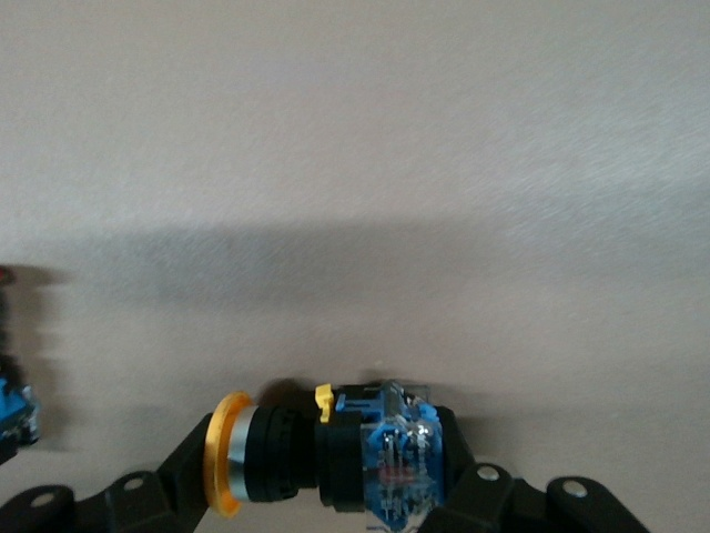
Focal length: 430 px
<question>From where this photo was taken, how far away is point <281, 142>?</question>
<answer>15.0 cm</answer>
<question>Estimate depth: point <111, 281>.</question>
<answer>16.5 cm</answer>
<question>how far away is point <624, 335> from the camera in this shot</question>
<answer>13.7 cm</answer>
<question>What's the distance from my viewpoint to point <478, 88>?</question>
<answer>13.8 cm</answer>
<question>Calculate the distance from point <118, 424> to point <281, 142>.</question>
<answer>12.9 cm</answer>
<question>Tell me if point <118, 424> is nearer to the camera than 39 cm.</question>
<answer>Yes</answer>
